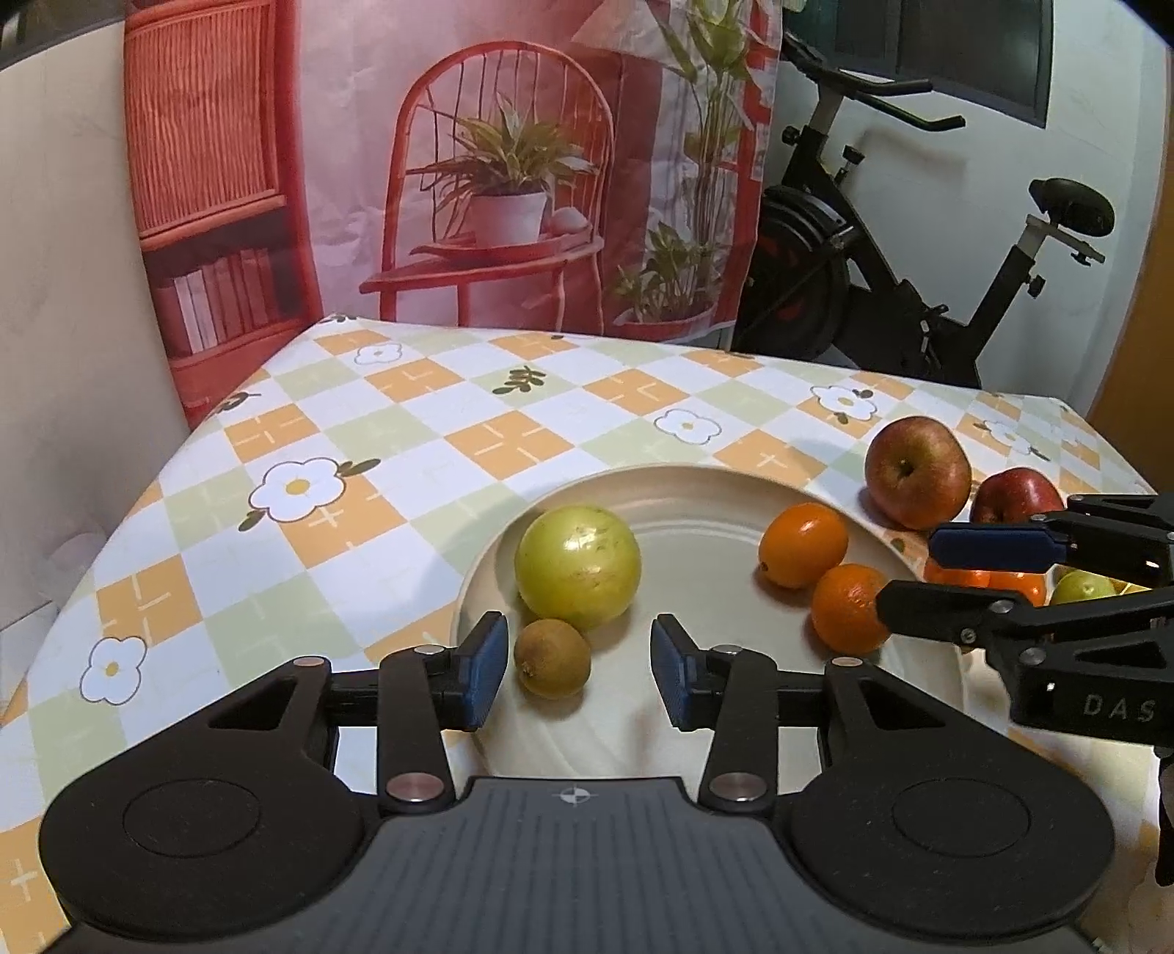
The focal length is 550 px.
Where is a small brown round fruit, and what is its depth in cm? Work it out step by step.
Location: (552, 657)
Edge pixels: (549, 619), (555, 698)
Size in the image = √((555 - 549)² + (698 - 619)²) = 79 px
Real size ≈ 2.7 cm
Depth = focal length · real size / size in the image = 550 · 2.7 / 79 = 18.8 cm
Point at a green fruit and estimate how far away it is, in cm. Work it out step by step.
Location: (577, 561)
Edge pixels: (519, 543), (637, 587)
Size in the image = √((637 - 519)² + (587 - 543)²) = 126 px
Real size ≈ 4.5 cm
Depth = focal length · real size / size in the image = 550 · 4.5 / 126 = 19.6 cm
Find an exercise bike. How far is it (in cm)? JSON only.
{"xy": [800, 306], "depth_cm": 126.3}
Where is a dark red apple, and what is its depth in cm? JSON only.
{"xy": [915, 465], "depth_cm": 25.2}
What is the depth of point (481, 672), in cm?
11.1
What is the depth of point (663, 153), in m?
0.887
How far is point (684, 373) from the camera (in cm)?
40.7
